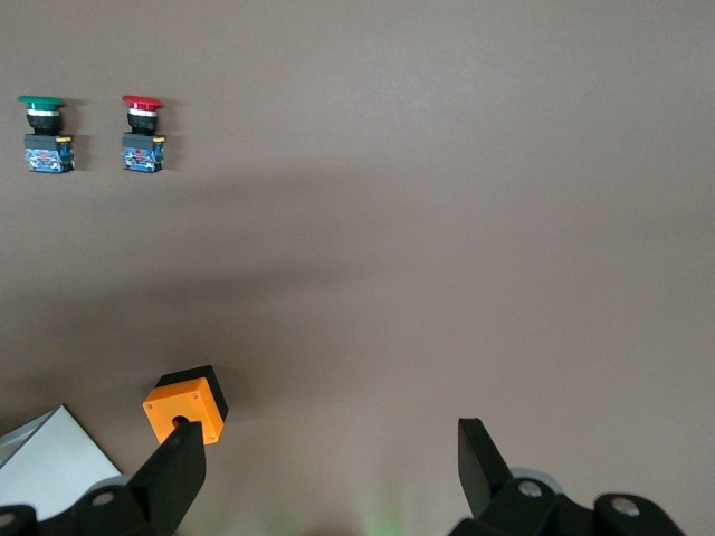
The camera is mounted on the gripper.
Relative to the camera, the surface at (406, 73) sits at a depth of 486 millimetres.
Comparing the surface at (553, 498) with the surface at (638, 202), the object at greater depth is the surface at (638, 202).
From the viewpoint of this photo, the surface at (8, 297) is 533 millimetres away.
